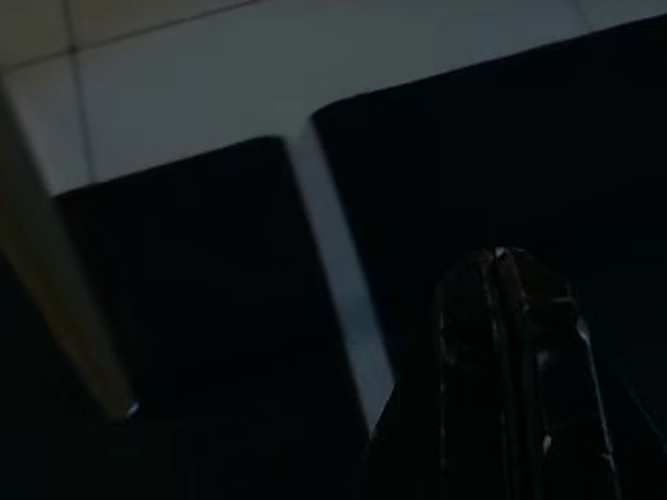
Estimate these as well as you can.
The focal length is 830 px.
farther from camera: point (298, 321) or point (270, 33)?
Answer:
point (270, 33)
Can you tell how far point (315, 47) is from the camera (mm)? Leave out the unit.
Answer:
973
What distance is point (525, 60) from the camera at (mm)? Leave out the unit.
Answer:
931
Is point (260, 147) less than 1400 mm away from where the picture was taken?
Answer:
yes
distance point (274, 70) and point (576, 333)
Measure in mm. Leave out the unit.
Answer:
917
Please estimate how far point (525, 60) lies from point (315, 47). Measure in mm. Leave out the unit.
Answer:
247
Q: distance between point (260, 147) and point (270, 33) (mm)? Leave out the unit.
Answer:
157
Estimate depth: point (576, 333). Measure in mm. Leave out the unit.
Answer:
81
